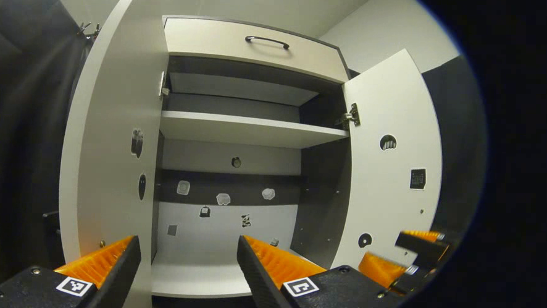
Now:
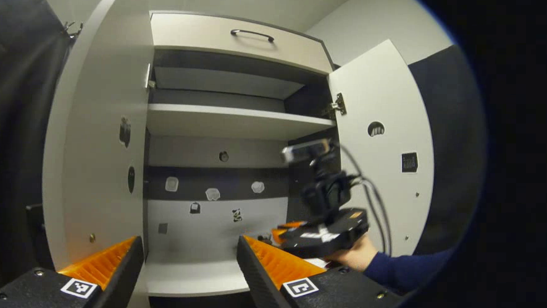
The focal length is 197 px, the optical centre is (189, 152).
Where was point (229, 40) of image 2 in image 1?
[244, 47]
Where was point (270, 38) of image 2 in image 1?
[285, 45]
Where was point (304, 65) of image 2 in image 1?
[319, 74]
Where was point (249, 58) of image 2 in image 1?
[264, 66]
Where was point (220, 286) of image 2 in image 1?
[225, 289]
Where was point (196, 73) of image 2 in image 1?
[211, 79]
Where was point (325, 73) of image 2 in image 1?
[341, 82]
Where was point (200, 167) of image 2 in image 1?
[212, 172]
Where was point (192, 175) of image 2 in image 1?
[204, 179]
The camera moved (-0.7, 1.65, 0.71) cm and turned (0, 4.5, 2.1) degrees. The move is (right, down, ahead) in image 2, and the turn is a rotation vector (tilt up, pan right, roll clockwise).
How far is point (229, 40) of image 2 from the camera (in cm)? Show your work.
In image 1: (244, 47)
Lens distortion: too large to triangulate
Estimated depth ≈ 35.7 cm
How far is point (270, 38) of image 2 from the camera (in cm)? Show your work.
In image 1: (285, 45)
Lens distortion: too large to triangulate
Estimated depth ≈ 36.0 cm
